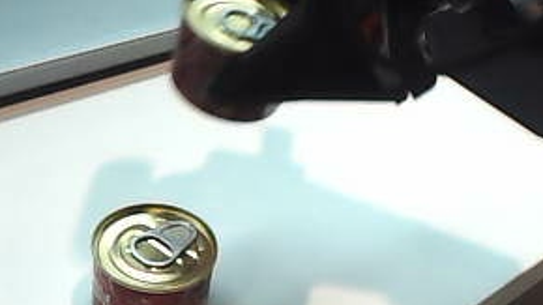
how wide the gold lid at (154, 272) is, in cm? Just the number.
5.3
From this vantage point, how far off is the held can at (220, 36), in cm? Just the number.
34.9
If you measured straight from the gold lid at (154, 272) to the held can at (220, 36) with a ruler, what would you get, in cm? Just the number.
10.2
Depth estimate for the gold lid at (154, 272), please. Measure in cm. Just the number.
36.1
